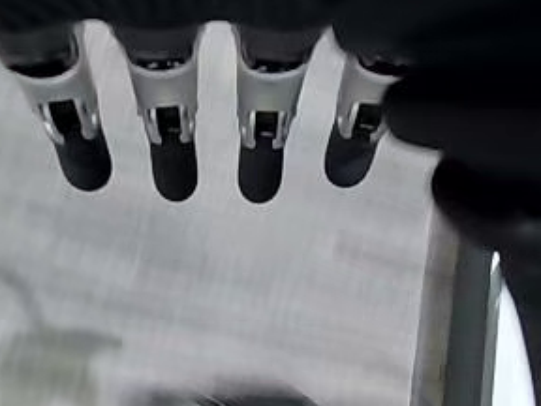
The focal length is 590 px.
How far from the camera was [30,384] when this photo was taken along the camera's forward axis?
552 mm

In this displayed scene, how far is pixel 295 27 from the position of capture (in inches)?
4.19

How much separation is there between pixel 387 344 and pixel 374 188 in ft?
0.62

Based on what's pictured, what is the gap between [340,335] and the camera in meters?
0.66

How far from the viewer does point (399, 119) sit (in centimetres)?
7.6

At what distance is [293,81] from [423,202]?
60.8 centimetres

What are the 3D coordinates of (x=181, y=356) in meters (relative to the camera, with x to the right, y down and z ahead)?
(-0.096, 0.162, 0.602)

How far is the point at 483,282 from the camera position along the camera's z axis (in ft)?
2.35

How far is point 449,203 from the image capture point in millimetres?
79

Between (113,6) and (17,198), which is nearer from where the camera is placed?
(113,6)

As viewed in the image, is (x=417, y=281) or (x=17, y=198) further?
(x=417, y=281)

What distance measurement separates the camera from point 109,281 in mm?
607

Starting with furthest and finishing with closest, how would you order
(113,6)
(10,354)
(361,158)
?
(10,354), (361,158), (113,6)

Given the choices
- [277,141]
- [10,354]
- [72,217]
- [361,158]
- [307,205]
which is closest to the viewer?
[361,158]

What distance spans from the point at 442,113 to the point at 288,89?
0.10 m

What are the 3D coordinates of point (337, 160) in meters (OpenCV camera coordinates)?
(0.019, -0.011, 0.176)

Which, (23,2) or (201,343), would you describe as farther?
(201,343)

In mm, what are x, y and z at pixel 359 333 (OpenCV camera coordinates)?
(104, 152, 669)

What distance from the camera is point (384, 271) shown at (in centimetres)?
70.2

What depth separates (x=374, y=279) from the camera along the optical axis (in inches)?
27.40

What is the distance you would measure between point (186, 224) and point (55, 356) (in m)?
0.20

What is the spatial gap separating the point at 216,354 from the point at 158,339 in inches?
2.56

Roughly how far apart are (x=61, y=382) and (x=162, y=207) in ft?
0.70
